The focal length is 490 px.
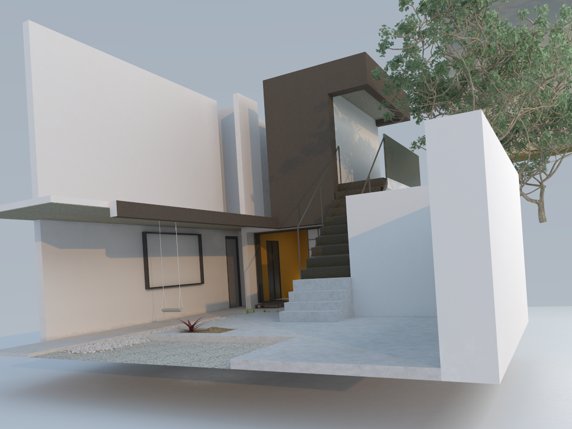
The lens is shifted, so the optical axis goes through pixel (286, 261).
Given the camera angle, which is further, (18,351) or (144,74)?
(144,74)

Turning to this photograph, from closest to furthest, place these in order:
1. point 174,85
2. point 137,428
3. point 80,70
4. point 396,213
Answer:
point 137,428
point 396,213
point 80,70
point 174,85

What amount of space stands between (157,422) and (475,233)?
164 inches

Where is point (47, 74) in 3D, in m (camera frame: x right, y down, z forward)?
(-4.43, -3.47, 9.18)

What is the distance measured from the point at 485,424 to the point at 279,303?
840 centimetres

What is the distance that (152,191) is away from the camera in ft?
37.3

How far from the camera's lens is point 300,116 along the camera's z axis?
12.0m

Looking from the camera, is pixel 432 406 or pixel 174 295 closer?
pixel 432 406

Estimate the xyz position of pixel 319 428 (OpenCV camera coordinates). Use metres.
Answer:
(0.36, 1.80, 5.29)

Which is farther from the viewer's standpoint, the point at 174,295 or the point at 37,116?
the point at 174,295

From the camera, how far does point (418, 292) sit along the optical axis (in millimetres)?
8548

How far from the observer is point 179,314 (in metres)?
11.9

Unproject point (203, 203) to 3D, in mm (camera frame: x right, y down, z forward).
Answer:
(-2168, -1513, 12975)

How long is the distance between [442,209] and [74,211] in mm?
6186

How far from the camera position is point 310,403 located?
6292 millimetres

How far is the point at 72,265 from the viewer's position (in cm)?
939

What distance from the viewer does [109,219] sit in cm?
957

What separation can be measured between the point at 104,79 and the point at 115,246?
3508 millimetres

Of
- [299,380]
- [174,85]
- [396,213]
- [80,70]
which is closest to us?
[299,380]

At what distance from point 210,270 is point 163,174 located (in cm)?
283

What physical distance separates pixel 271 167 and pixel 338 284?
4536mm

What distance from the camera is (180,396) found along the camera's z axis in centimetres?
702

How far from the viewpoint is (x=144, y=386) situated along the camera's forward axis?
309 inches
